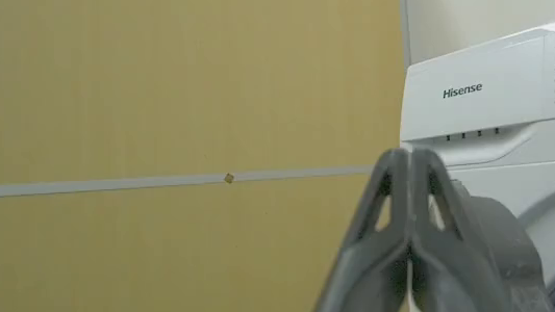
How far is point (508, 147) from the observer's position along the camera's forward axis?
458 millimetres

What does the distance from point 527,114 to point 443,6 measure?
772 millimetres

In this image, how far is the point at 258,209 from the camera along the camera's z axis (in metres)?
1.100

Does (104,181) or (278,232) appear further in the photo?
(278,232)

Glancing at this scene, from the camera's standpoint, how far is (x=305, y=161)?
1143mm

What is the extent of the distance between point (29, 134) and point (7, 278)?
0.746 feet

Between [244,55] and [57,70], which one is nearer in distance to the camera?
[57,70]

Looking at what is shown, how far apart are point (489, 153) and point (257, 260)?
700mm

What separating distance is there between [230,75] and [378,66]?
37.9cm

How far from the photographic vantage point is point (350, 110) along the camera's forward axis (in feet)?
3.941

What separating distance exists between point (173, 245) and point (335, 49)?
55.0 cm

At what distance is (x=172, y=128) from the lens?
1022 mm

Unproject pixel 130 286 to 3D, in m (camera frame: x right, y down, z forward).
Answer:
(-0.249, 0.229, 0.986)

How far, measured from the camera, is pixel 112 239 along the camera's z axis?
3.210ft

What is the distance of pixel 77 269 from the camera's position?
3.125 ft

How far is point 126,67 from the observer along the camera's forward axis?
98.9cm

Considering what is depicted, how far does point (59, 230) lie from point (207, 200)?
24.9 centimetres

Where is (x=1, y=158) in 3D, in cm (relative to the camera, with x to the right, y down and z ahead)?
(-41.9, 0.3, 90.3)

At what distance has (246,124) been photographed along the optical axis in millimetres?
1087

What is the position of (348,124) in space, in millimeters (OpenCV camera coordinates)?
(165, -74, 1197)
